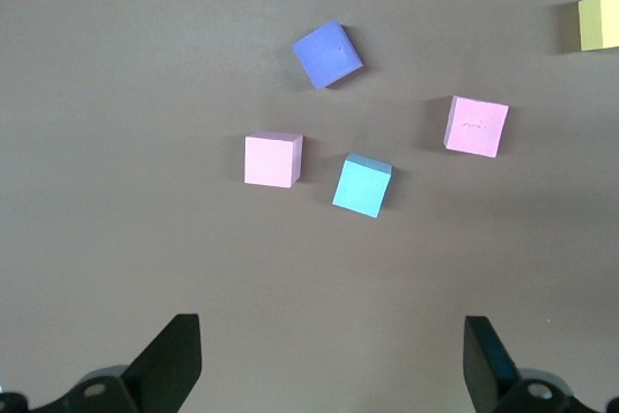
Does forward motion of 0.3 m put the gripper's fingertips on the near side of the point level with the small pink matte foam cube seen at x=476, y=122?
1) Yes
2) No
Answer: 1)
As seen in the picture, which way should the gripper move horizontally to make room between itself and the small pink matte foam cube seen at x=476, y=122?
1) right
2) left
Answer: 2)
What horizontal direction, left or right, takes the small pink matte foam cube seen at x=476, y=122 to the purple block seen at x=326, y=54 in this picture?
1) left
2) right
Answer: 1)
The purple block seen at x=326, y=54 is the goal: which vertical direction on screen gets the small pink matte foam cube seen at x=476, y=122 there?
1) up
2) down
Answer: 1)
